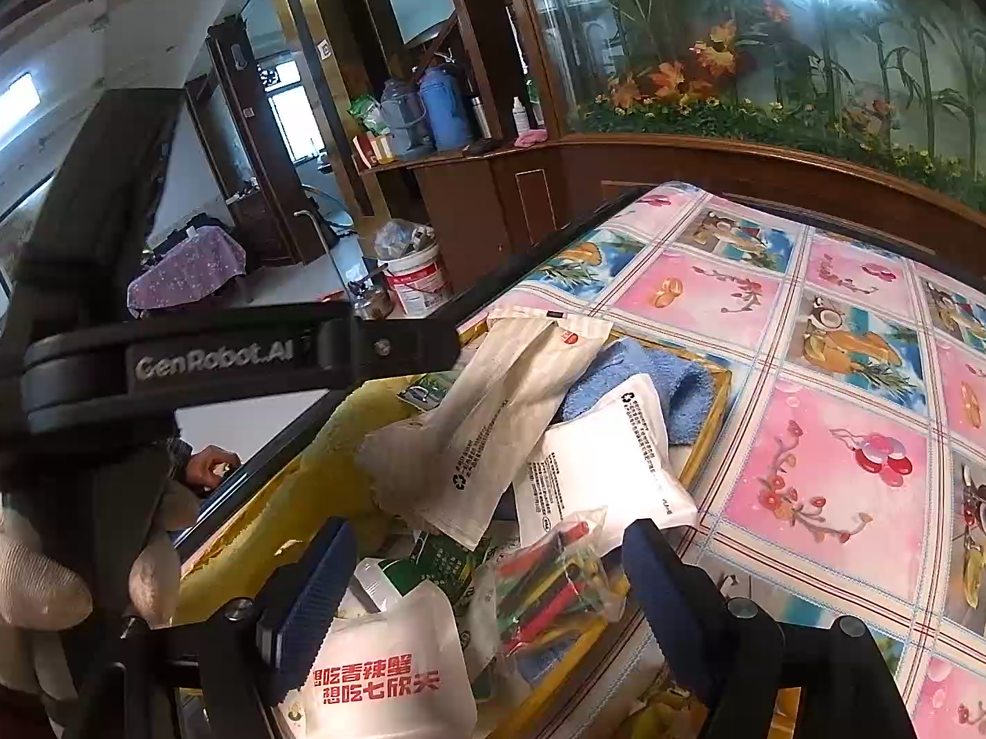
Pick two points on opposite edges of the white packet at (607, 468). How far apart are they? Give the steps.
Real size: about 6.8 cm
Endpoints: (516, 501), (667, 448)
Size in the image = sqrt((667 - 516)^2 + (501 - 448)^2) = 160 px
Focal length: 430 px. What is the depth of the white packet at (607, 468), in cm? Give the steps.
Distance = focal length * real size / size in the image = 430 * 6.8 / 160 = 18.3 cm
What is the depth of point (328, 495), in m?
0.210
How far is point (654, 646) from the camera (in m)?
0.155
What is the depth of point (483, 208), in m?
1.451
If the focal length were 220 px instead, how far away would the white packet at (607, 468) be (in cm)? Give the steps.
Distance = focal length * real size / size in the image = 220 * 6.8 / 160 = 9.3 cm
